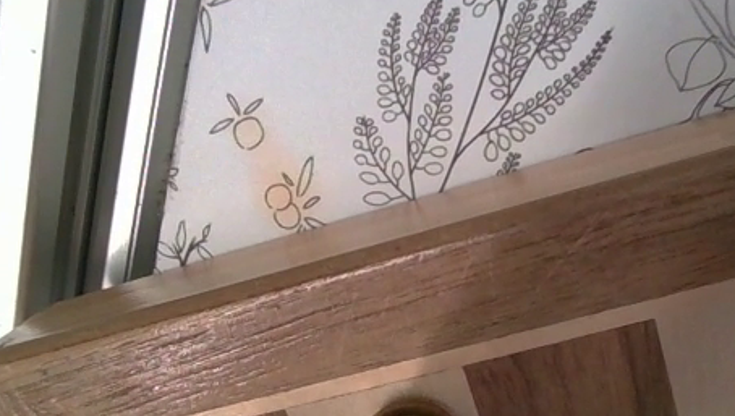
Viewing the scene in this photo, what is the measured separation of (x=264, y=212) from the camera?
0.131 meters

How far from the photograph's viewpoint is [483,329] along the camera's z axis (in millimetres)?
104

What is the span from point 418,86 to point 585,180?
0.115 feet

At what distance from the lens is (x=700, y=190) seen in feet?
0.307

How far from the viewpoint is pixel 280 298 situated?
108mm

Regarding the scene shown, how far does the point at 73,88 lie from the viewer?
0.132 meters

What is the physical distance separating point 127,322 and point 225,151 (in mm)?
35

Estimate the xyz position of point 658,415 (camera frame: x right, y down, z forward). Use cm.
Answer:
(4.5, 3.2, 10.3)

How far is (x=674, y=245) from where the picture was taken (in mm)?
96

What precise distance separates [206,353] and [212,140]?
4.0 cm

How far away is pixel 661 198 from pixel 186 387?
0.261 ft

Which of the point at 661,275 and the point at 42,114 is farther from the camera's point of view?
the point at 42,114

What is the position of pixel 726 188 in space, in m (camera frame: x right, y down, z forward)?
(0.049, -0.003, 0.093)

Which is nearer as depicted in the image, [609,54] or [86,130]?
[609,54]

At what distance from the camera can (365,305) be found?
106 millimetres

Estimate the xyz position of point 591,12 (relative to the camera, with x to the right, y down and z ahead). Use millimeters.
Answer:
(37, -32, 114)

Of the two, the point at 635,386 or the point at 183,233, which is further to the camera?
the point at 183,233

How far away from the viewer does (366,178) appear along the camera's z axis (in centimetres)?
12.7

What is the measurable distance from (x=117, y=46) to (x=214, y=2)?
2.1 cm

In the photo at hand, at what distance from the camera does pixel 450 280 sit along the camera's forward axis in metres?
0.102
